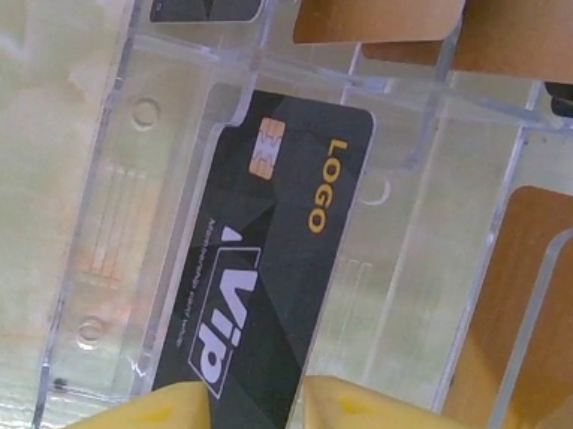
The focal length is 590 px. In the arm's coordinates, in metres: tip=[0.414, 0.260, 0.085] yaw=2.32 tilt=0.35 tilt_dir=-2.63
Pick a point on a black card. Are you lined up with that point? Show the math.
Black card: pixel (271, 251)
Spot straight below the gripper: (249, 370)
Offset right in the picture: about 0.004 m
Offset up in the picture: about 0.021 m
Picture right, in the arm's axes = (cos(yaw), sin(yaw)) = (cos(2.32), sin(2.32)) = (-0.681, 0.732)
Picture up, in the arm's axes = (-sin(yaw), cos(yaw)) = (-0.732, -0.681)
Move = offset right * picture right + offset up * picture up = 0.004 * (-0.681, 0.732) + 0.021 * (-0.732, -0.681) = (-0.018, -0.011) m
Target = tip + move = (0.414, 0.260) + (-0.018, -0.011) = (0.396, 0.249) m
Length of the move = sqrt((-0.018)^2 + (-0.011)^2) = 0.021 m
Lined up (within 0.02 m)? 0.021 >= 0.02, so no
